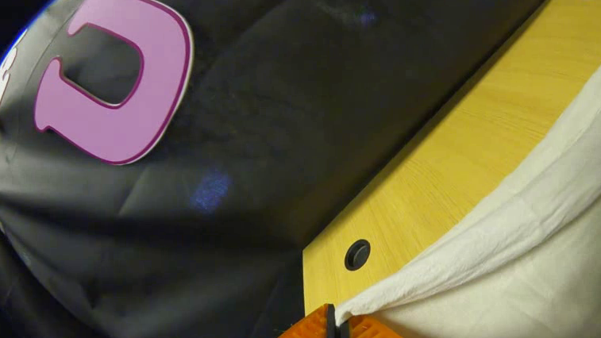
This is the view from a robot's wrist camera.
[request] Need depth of the surface at (315, 71) from the camera. Report lengths in centimetres. Digits only.
[reply] 31.4
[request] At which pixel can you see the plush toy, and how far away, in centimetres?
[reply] not in frame
[request] What distance is the yellow wooden table seen at (469, 143) from the camera at? Report lengths in centimetres. Digits only.
[reply] 27.7
[request] What is the depth value of the surface at (153, 309)? Report lengths in centimetres. Digits only.
[reply] 37.8
